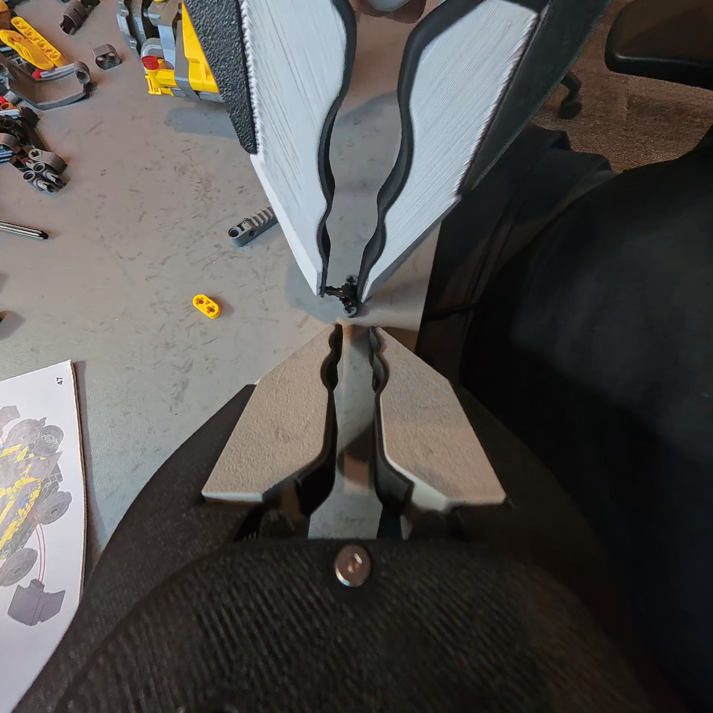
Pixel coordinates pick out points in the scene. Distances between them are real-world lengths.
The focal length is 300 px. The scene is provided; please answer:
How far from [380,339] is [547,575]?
8.4 cm

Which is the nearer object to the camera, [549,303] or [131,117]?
[549,303]

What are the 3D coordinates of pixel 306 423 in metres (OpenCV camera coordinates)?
(-0.014, 0.018, 0.081)

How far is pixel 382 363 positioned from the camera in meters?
0.10

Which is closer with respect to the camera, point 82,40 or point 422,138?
point 422,138

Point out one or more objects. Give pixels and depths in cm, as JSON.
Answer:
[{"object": "yellow model", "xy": [181, 50], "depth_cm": 16.2}, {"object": "small yellow two-hole link", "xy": [206, 306], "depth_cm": 15.6}, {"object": "grey toothed bar", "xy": [253, 227], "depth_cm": 16.3}]

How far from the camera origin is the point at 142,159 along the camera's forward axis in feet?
0.61

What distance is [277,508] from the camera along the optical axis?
6.5cm

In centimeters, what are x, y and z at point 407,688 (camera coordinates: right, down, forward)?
(0.6, 4.3, 3.8)

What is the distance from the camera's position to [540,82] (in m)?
0.07

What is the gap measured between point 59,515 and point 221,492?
0.430 feet

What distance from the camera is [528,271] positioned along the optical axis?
0.645 feet

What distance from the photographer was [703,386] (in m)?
0.10

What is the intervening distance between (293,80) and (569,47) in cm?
6.7

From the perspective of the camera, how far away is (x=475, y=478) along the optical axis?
0.221 ft

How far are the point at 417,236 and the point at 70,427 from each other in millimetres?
182

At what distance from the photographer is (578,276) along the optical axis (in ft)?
0.52
